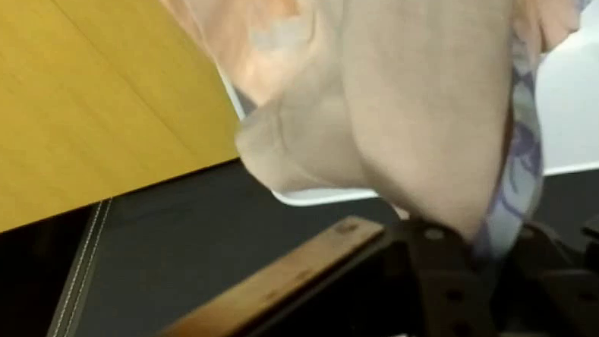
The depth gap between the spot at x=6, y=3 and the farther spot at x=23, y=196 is 225 millimeters.
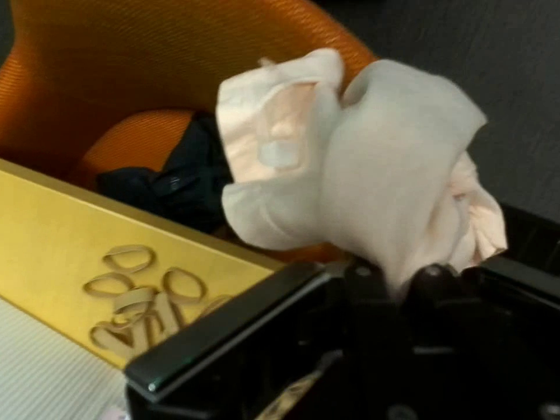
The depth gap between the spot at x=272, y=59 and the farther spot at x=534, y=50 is 657 millimeters.
